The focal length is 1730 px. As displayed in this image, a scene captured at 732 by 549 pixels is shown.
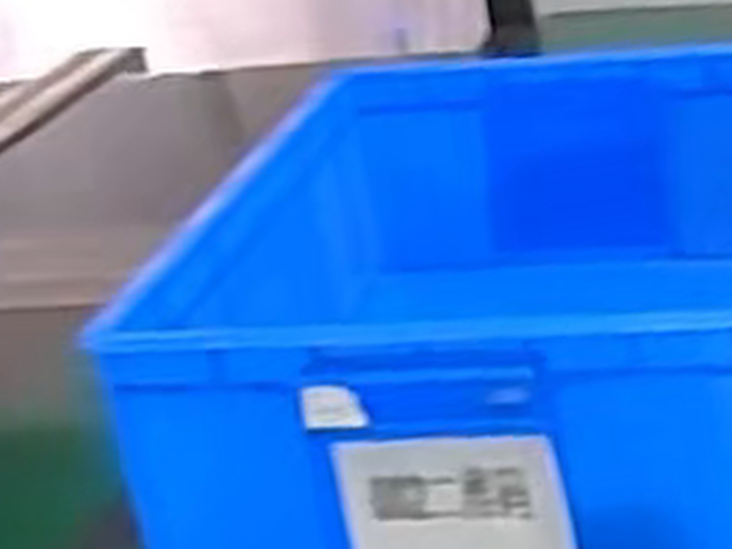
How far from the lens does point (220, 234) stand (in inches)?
35.53

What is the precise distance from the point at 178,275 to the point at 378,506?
0.525 ft

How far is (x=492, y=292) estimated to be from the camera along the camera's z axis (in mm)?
1117

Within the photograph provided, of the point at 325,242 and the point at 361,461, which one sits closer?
the point at 361,461

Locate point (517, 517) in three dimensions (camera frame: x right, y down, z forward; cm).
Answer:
(6.7, 10.7, 76.8)

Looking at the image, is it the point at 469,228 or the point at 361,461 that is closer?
the point at 361,461

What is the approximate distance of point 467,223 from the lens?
1.12 metres

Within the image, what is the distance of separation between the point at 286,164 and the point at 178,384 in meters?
0.22

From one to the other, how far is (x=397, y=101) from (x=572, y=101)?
0.11m

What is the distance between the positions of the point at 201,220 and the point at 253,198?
2.10 inches

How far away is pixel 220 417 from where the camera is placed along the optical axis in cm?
78.9

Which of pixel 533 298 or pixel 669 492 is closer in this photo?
pixel 669 492

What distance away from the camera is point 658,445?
0.73 meters

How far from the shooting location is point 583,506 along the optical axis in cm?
75.1

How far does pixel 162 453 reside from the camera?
31.37 inches

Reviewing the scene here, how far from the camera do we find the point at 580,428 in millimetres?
736

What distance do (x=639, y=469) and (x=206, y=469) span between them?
195 millimetres

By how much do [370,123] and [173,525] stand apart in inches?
14.77

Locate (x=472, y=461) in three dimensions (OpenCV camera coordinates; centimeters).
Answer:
(4.7, 8.3, 76.9)

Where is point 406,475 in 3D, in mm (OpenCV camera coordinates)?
(18, 89, 776)

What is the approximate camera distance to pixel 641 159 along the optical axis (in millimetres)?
1081
